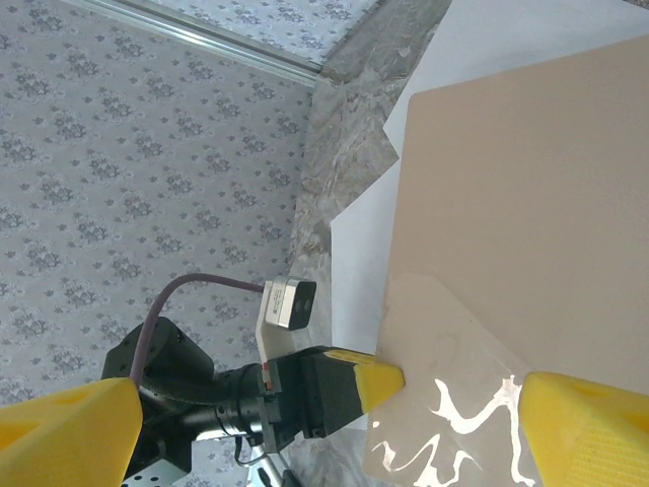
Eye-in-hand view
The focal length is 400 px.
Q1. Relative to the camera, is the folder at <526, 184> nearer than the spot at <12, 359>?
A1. Yes.

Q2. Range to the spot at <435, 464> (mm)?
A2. 265 millimeters.

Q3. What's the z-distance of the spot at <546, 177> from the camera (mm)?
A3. 241 millimeters.

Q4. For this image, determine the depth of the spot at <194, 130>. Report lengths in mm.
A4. 774 millimeters.

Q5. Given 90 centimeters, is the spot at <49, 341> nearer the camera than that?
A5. Yes.

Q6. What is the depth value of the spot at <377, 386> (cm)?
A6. 29.0 centimeters.

